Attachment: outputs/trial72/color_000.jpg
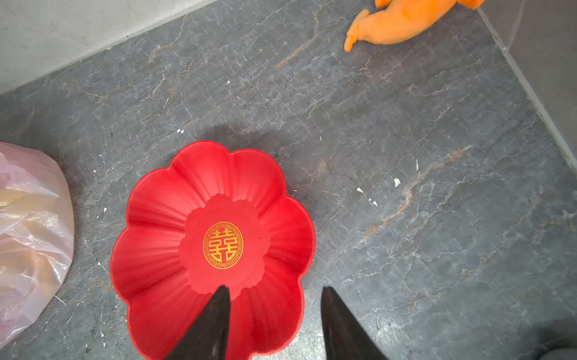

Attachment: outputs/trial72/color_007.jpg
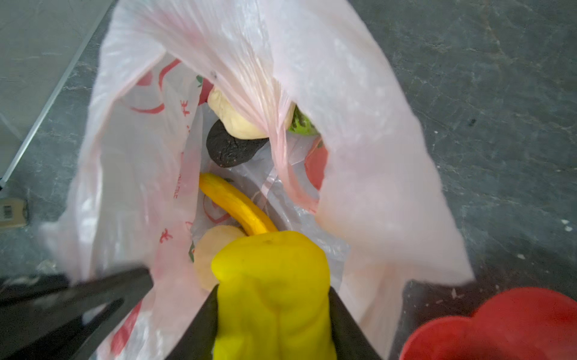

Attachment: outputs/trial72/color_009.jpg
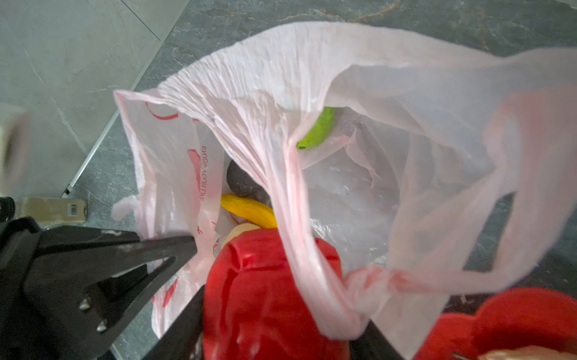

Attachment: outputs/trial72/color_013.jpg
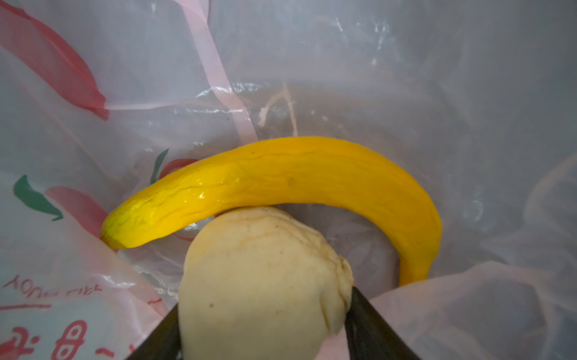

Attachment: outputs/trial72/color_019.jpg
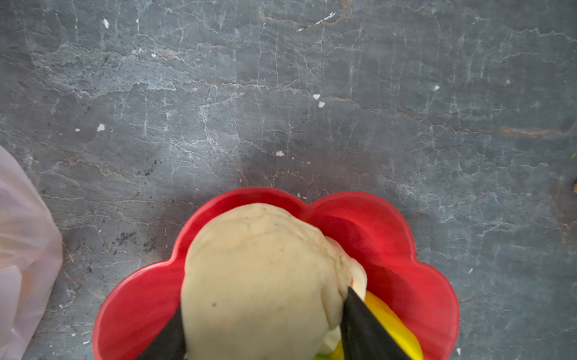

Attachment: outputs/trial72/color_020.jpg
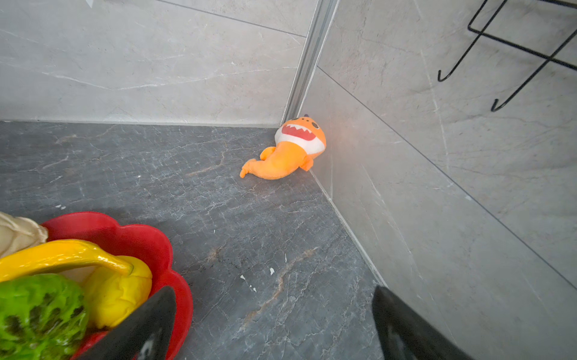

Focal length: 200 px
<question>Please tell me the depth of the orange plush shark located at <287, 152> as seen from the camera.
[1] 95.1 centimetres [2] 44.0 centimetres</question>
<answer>2</answer>
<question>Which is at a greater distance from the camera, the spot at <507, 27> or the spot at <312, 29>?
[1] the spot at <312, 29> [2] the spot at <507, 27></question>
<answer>1</answer>
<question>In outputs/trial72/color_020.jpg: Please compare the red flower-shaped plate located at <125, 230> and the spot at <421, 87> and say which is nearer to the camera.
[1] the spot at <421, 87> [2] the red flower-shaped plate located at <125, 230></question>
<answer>2</answer>
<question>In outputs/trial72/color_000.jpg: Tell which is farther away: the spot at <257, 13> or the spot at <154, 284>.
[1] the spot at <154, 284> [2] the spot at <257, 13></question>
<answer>2</answer>
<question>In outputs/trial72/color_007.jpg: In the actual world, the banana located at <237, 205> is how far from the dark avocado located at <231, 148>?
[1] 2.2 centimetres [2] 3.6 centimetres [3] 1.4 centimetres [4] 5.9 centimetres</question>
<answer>4</answer>
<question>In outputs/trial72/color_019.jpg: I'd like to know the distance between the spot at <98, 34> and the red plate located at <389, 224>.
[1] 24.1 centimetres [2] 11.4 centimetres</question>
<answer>1</answer>
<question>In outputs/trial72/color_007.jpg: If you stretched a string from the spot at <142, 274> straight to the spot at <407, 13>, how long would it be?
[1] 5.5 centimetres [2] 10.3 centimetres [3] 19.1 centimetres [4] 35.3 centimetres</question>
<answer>4</answer>
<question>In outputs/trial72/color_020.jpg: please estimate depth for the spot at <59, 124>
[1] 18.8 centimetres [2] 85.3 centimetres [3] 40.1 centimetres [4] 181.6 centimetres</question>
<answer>3</answer>
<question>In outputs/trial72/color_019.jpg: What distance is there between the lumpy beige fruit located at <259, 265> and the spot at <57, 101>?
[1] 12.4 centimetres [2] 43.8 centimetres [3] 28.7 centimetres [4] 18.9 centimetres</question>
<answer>4</answer>
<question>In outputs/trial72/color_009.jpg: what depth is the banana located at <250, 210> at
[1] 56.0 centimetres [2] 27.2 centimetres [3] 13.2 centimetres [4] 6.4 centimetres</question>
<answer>2</answer>
